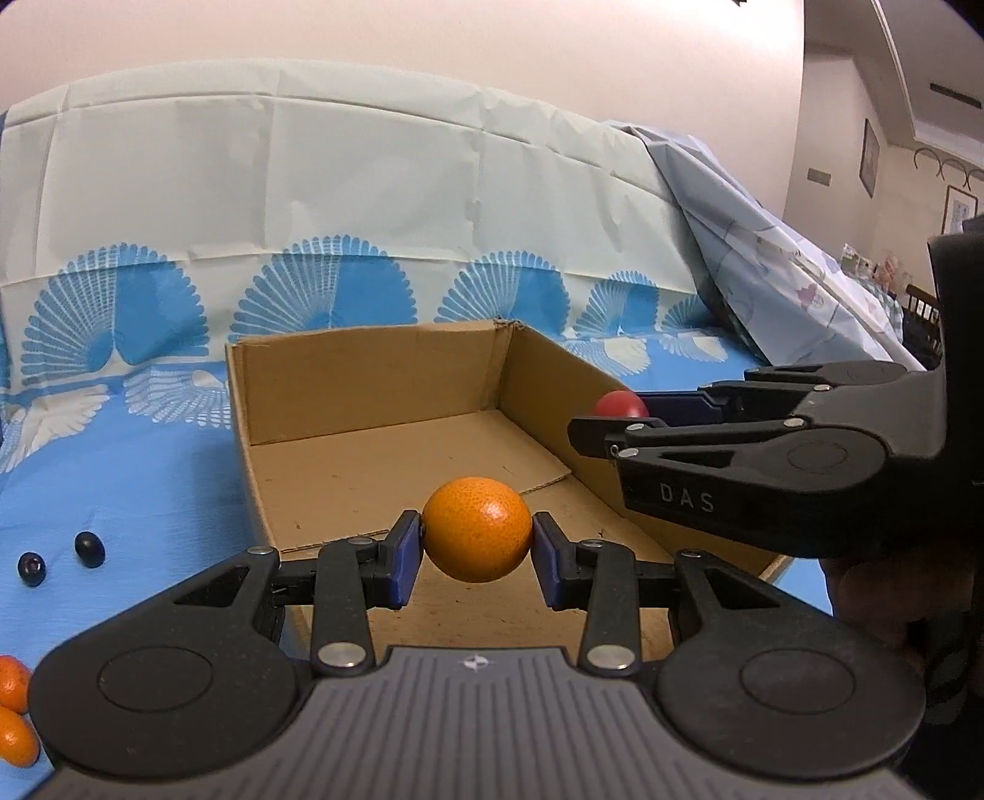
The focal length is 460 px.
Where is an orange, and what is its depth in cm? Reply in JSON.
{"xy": [476, 523], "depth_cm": 13.5}
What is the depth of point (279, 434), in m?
0.382
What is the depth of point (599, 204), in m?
0.789
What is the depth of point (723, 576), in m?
0.080
